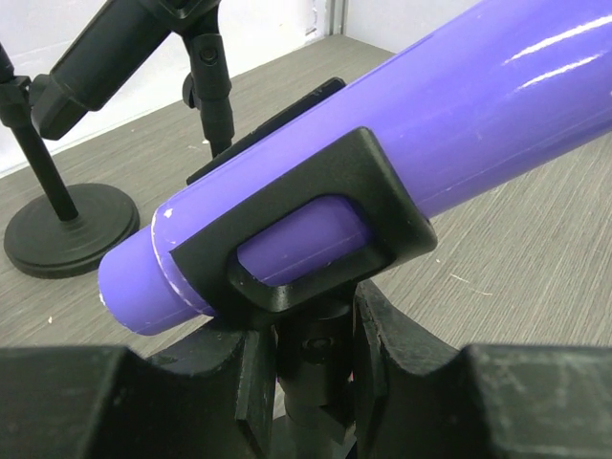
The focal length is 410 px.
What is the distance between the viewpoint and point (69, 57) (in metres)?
0.23

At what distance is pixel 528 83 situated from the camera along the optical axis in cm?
6.4

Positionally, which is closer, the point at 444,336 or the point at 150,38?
the point at 150,38

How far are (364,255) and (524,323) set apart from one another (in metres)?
0.30

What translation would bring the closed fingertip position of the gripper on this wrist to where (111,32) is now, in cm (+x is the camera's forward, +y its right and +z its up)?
(7.5, -10.8, 12.5)

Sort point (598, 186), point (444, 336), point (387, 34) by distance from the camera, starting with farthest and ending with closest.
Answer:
1. point (387, 34)
2. point (598, 186)
3. point (444, 336)

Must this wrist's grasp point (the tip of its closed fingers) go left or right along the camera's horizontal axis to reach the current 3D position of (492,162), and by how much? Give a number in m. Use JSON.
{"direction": "right", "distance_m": 0.030}

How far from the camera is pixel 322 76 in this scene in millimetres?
632

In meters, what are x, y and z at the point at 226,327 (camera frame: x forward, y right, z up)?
(0.093, -0.018, -0.022)

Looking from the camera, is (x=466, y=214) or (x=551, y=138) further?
(x=466, y=214)

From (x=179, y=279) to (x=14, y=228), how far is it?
37.0 centimetres

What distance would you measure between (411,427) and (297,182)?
0.138ft

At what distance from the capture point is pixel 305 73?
638 mm

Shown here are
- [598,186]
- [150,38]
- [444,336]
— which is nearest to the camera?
[150,38]

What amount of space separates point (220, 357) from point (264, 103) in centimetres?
53.2

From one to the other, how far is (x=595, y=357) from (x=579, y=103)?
0.162 feet

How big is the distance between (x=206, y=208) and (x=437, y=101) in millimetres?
48

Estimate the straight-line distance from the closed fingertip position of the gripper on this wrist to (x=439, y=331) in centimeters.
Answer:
20.9

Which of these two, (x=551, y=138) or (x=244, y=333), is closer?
(x=551, y=138)

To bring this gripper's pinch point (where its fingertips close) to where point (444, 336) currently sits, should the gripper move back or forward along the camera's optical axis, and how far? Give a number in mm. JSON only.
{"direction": "forward", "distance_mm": 168}

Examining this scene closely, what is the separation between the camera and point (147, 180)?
1.466 feet

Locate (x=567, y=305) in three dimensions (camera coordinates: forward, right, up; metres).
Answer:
(0.338, 0.221, -0.064)

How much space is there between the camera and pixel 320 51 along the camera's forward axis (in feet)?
2.31

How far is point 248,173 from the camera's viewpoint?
0.269 feet

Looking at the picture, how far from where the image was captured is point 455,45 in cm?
6.9

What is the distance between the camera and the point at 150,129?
516 millimetres

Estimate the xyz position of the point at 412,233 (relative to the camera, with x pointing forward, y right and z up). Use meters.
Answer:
(0.073, 0.019, -0.001)
